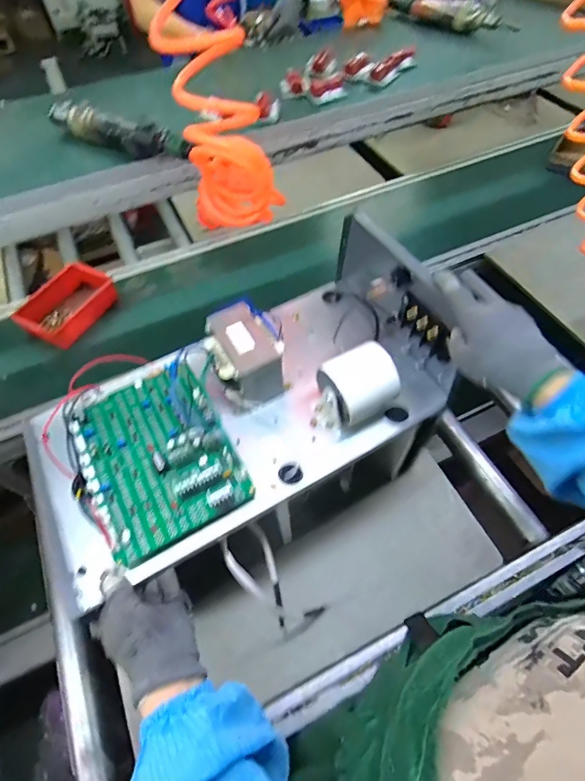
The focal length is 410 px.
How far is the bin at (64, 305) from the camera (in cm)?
95.0
